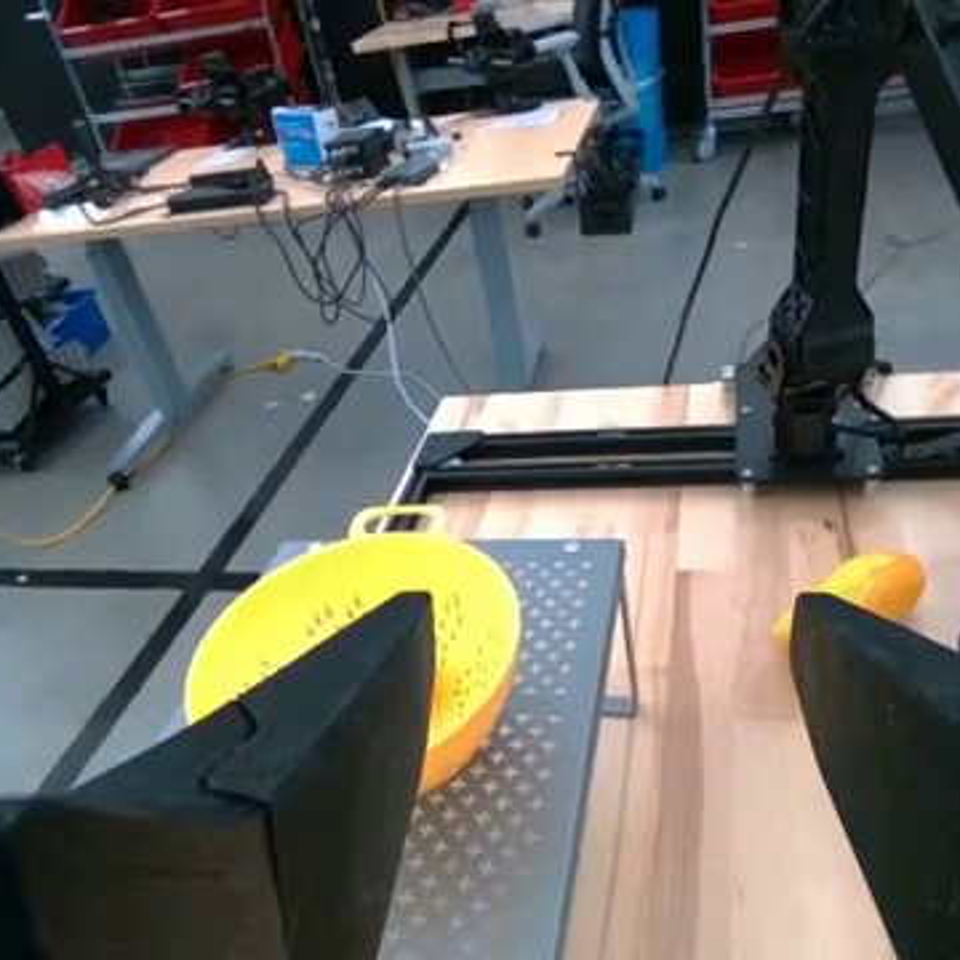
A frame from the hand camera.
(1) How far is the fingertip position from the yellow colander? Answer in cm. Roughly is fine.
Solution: 36 cm
